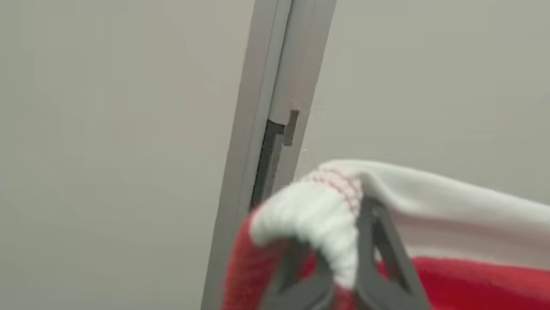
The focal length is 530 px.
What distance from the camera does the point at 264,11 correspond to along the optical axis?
0.431 meters

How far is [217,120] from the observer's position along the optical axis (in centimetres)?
45.2

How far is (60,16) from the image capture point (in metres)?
0.399

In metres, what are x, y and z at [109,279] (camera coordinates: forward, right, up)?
(0.479, -0.142, -0.110)

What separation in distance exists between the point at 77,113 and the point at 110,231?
0.105 m

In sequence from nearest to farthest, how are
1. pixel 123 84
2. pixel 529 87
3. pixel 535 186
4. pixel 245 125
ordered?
pixel 123 84
pixel 245 125
pixel 529 87
pixel 535 186

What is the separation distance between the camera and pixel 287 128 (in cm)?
47.6

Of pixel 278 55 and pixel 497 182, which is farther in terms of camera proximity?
pixel 497 182

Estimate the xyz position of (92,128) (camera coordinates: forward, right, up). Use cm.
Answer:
(43.0, -13.8, 2.0)

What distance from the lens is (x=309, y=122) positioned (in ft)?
1.566

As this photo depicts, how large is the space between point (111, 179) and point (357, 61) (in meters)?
0.229

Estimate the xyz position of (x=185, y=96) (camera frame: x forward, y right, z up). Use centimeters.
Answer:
(43.9, -7.0, 4.6)

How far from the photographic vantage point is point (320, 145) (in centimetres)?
48.7

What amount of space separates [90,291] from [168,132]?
6.30 inches

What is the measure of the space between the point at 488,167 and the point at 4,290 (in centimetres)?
46.8

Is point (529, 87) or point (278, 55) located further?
point (529, 87)

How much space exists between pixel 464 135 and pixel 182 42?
0.941 feet

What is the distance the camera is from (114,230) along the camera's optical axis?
464 mm

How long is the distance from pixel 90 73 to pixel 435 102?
302mm

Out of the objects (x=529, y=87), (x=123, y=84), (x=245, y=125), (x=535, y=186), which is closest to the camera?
(x=123, y=84)

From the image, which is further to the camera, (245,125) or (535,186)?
(535,186)

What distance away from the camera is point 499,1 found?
47.4cm

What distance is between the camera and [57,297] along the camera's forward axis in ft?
1.554
